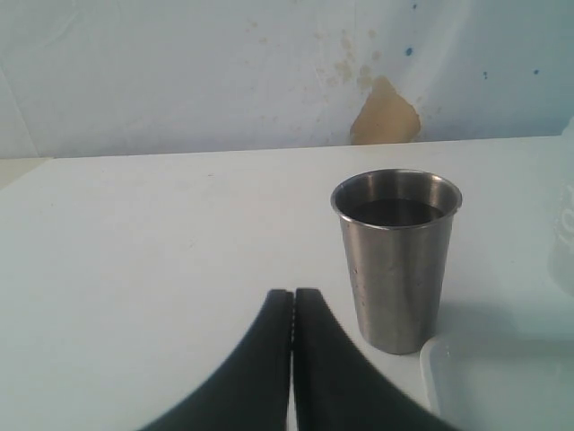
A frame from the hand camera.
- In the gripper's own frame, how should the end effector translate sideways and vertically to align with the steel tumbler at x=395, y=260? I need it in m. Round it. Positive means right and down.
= [0.07, 0.07]
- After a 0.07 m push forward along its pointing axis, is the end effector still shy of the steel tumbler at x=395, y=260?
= Yep
